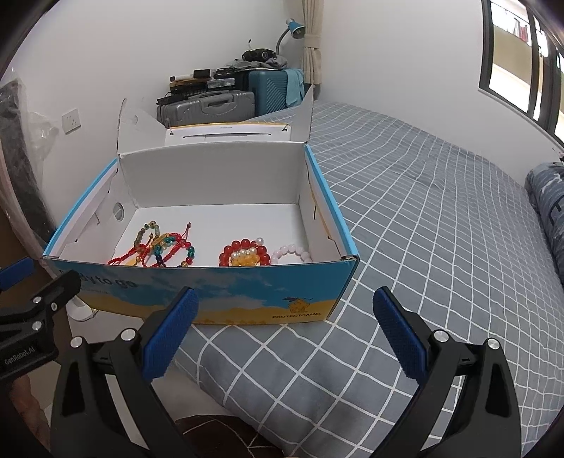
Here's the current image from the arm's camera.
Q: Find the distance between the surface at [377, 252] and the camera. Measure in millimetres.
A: Roughly 324 mm
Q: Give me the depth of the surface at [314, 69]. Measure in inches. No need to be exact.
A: Roughly 41 in
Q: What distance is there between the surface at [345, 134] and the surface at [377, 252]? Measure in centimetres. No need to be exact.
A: Roughly 69 cm
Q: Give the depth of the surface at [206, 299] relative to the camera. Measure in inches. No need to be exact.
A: Roughly 7 in
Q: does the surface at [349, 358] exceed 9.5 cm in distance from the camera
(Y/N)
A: Y
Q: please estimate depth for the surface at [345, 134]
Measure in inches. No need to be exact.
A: Roughly 33 in
